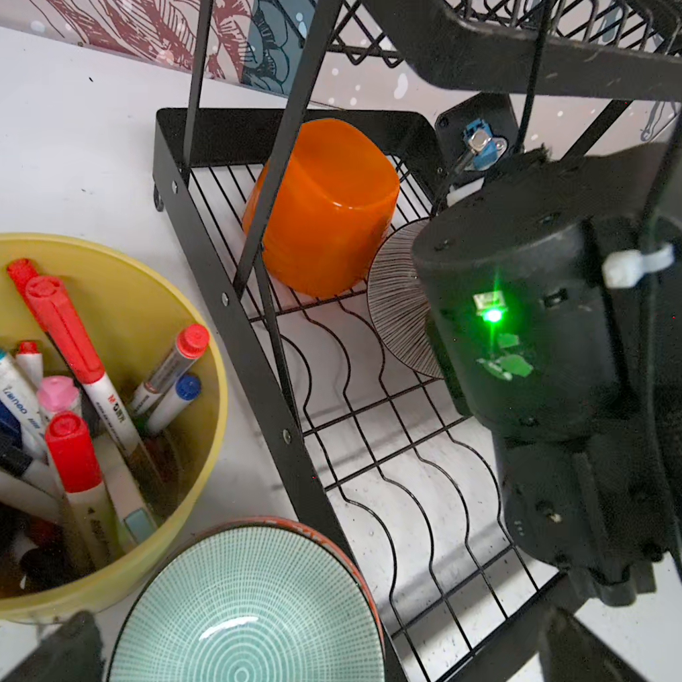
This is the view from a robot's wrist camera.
For the fingertips to be even with the orange bowl at pixel column 321, row 201, the arm must advance 266 millimetres.
Horizontally, the teal bowl at pixel column 241, row 668 is offset from the gripper to the left.
From where the picture was taken, the teal bowl at pixel column 241, row 668 is about 223 millimetres away.
Depth aside, aligning with the orange bowl at pixel column 321, row 201 needs a move of 7 millimetres to the right and 45 millimetres up.
